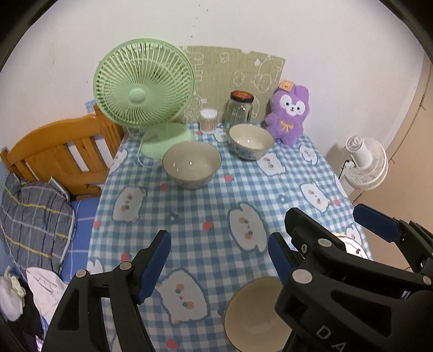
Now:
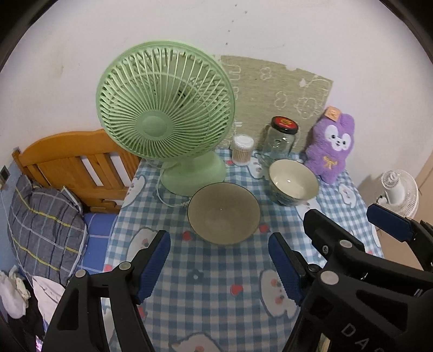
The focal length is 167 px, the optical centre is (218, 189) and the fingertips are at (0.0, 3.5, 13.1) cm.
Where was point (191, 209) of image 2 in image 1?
[166, 160]
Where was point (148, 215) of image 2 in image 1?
[131, 176]
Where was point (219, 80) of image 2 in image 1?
[182, 62]
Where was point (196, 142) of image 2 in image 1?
[167, 106]
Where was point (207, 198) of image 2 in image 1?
[179, 153]
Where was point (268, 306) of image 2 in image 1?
[239, 240]
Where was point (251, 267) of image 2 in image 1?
[219, 207]
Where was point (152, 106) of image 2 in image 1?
[136, 81]
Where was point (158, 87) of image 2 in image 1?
[141, 69]
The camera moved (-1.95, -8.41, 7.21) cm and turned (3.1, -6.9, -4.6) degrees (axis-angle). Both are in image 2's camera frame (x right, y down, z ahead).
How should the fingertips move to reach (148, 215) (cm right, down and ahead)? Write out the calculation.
Match in image 1: (131, 176)
Lens distortion: too large to triangulate
Depth by eye ≈ 33.9 cm
Right of the camera ≈ -15.3 cm
Down from the camera ≈ 5.8 cm
Offset = (right, down, depth) - fingertips = (-15.3, 5.8, 33.9) - (0.0, 3.5, 13.1) = (-15.3, 2.3, 20.8) cm
Between the fingers? no
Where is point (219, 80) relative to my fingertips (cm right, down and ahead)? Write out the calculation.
Match in image 1: (182, 62)
Lens distortion: too large to triangulate
Depth by eye ≈ 17.0 cm
Right of the camera ≈ 0.2 cm
Down from the camera ≈ -13.1 cm
Offset = (right, down, depth) - fingertips = (0.2, -13.1, 17.0) - (0.0, 3.5, 13.1) = (0.2, -16.6, 3.9) cm
Between the fingers? no
